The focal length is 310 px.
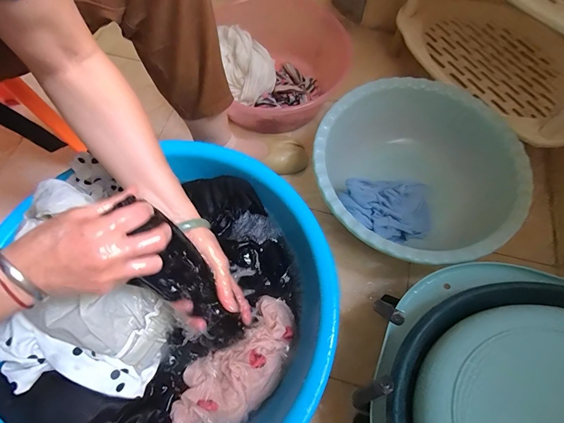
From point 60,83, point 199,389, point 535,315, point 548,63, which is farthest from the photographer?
point 548,63

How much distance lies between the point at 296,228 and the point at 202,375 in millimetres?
255

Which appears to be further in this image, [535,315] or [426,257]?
[426,257]

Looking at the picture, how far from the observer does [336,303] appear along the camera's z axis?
42.2cm

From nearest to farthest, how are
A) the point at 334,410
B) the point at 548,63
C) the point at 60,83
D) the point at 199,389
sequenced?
the point at 60,83 → the point at 199,389 → the point at 334,410 → the point at 548,63

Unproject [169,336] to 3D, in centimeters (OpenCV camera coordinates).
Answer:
(-16.8, 18.7, 47.1)

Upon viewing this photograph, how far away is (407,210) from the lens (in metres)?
0.598

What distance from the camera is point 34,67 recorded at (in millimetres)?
309

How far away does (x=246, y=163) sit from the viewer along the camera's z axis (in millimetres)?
509

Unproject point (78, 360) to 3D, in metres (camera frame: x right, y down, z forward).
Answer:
(-0.262, 0.193, 0.406)

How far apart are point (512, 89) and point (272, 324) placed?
73.7cm

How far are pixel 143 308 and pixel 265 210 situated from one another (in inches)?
9.43

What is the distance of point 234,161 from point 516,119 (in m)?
0.591

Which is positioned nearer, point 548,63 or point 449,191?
point 449,191

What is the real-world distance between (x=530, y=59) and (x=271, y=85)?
618mm

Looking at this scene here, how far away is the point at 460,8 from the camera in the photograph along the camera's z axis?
2.494ft

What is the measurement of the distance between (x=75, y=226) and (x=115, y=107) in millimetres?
135

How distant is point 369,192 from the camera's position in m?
0.584

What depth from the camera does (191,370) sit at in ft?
1.513

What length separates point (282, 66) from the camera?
0.761 meters

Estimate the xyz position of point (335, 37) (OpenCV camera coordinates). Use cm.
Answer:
(13.7, -44.3, 80.1)

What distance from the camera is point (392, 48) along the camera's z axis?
0.862 metres

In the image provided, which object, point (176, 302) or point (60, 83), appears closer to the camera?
point (60, 83)
